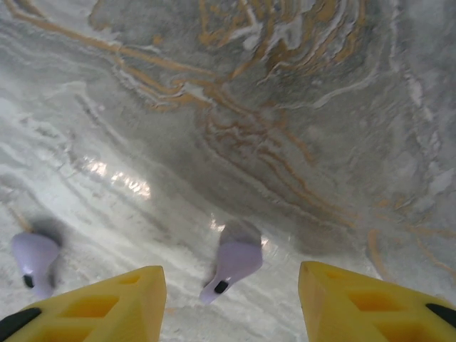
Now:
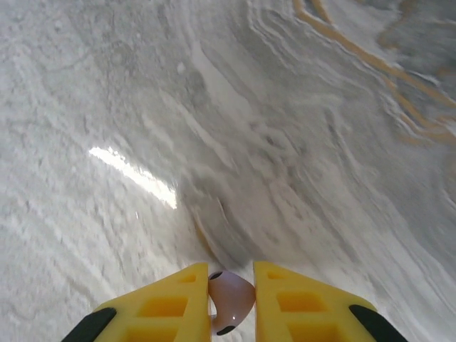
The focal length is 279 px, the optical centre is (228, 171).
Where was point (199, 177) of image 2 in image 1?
[2, 176]
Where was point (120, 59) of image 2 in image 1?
out of view
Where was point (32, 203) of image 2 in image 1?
out of view
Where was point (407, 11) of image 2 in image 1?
out of view
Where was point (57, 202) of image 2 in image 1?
out of view
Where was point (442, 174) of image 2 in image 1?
[201, 134]
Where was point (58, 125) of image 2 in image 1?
out of view
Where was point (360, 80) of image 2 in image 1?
[91, 63]
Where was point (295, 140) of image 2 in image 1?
[63, 128]
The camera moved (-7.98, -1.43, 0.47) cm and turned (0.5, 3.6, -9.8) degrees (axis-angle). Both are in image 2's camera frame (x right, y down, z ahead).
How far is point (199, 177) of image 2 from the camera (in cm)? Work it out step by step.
Same point in image 1: (2, 176)
Lens distortion: small
With the camera's turn undone = (2, 176) rotated by (-0.5, -3.6, 9.8) degrees = (-26, 137)
Shift in x = -26 - 199 = -225 px
Pixels from centre = -26 - 228 = -254 px
Depth = (focal length * move right - pixels from centre * move ahead) / shift = (279 * (-7.98) - (-254) * 0.47) / (-225) = (-2226.42 - (-119.38)) / (-225) = -2107.04 / (-225) = 9.4 cm
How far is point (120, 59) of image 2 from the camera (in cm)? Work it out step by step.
Same point in image 1: out of view, so can't triangulate
Depth ≈ 8.2 cm
